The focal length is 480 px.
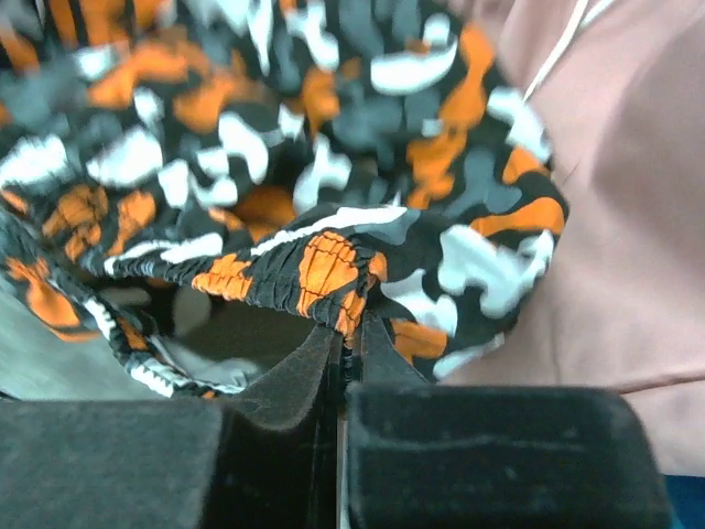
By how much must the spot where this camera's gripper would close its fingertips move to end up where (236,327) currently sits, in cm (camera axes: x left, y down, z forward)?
(4.3, 0.5, 2.5)

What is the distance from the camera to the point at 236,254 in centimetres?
14.4

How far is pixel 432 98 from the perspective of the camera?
255 mm

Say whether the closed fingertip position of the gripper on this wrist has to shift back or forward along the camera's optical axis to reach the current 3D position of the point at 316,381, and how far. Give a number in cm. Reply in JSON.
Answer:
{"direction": "back", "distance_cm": 6.3}

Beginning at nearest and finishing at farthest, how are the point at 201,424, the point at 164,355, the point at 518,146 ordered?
the point at 201,424 < the point at 164,355 < the point at 518,146

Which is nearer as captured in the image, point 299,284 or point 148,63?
point 299,284

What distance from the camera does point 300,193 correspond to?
0.772 ft

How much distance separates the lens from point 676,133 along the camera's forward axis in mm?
176

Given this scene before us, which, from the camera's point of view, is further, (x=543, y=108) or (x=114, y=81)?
(x=543, y=108)

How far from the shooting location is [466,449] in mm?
31

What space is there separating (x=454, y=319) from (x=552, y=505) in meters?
0.13

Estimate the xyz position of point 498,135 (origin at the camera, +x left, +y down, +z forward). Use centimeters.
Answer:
(-7.5, -6.6, 24.1)

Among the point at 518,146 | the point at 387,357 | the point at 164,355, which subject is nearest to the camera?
the point at 387,357

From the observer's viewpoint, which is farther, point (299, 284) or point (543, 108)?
point (543, 108)

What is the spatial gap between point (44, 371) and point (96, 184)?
0.21m

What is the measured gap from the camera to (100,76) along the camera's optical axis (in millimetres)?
196

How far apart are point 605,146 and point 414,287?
18.6 cm

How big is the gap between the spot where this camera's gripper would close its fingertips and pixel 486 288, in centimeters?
4.6

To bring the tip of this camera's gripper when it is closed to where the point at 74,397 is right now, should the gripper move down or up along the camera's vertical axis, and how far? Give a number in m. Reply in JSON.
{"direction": "down", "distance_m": 0.071}

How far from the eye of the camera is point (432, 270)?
150mm

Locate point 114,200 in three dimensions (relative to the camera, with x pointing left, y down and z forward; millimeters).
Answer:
(89, -24, 182)

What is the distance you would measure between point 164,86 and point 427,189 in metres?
0.13

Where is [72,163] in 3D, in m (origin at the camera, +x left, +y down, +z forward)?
(0.102, -0.037, 0.178)

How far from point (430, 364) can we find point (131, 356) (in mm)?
98

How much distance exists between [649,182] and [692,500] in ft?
0.44

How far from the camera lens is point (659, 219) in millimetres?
198

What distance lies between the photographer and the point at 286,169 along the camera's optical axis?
0.741 ft
